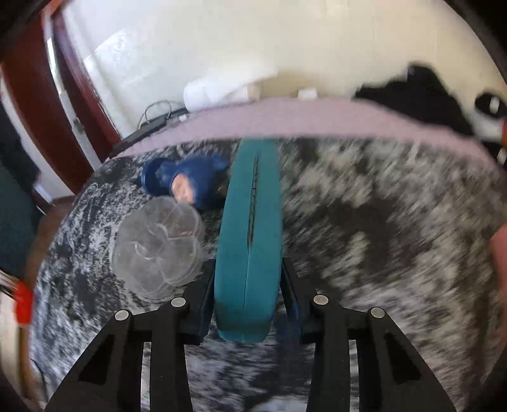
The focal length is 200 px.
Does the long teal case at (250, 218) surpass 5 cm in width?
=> no
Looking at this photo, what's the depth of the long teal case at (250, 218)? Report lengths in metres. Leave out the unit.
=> 0.104
